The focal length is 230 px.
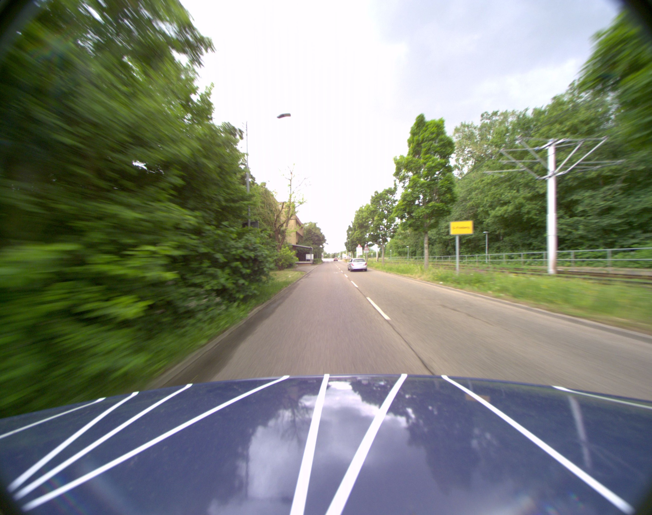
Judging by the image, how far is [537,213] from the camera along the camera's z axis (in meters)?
19.6

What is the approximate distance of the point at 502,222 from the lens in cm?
2704

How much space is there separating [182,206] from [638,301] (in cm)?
1099

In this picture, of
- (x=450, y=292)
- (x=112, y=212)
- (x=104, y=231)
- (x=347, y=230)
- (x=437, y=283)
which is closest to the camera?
(x=104, y=231)

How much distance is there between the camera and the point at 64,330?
7.44 feet

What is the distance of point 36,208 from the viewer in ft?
8.80

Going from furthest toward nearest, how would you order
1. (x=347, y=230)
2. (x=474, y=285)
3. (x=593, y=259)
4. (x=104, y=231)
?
1. (x=347, y=230)
2. (x=593, y=259)
3. (x=474, y=285)
4. (x=104, y=231)

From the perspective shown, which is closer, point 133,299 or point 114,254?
point 114,254

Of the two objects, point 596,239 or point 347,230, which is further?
point 347,230

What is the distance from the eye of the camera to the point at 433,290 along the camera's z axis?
10.3 m

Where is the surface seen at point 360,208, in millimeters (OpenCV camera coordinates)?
(4399, -6833, 30114)

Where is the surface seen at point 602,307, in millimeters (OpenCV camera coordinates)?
(6093, 1048, 5063)

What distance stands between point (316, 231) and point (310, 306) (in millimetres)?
59829

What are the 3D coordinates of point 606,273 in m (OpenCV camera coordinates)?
(16.23, 0.79, 13.30)

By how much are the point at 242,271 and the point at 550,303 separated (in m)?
8.29

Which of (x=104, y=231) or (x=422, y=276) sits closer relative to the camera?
(x=104, y=231)

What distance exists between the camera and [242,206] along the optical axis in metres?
8.68

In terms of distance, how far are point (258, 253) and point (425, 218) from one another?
12521 millimetres

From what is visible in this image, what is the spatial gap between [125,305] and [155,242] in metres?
1.03

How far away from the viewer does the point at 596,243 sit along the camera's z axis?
1702 centimetres

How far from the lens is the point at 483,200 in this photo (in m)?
24.8

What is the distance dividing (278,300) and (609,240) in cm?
2373

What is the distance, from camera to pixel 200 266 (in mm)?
6046
